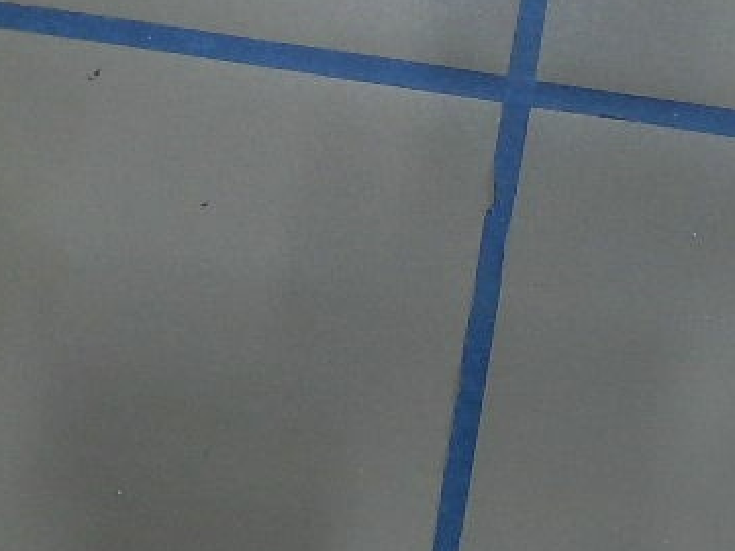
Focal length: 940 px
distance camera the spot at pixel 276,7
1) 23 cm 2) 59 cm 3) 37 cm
3
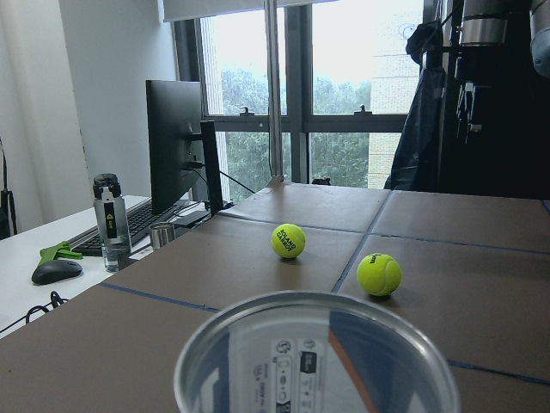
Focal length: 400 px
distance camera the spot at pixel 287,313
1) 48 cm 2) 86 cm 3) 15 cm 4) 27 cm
3
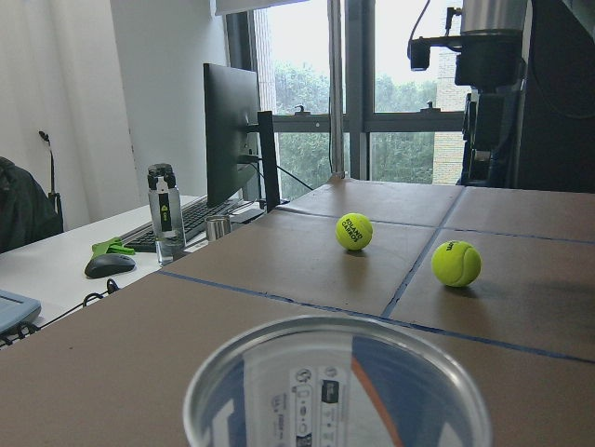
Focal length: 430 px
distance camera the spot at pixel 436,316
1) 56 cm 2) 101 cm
1
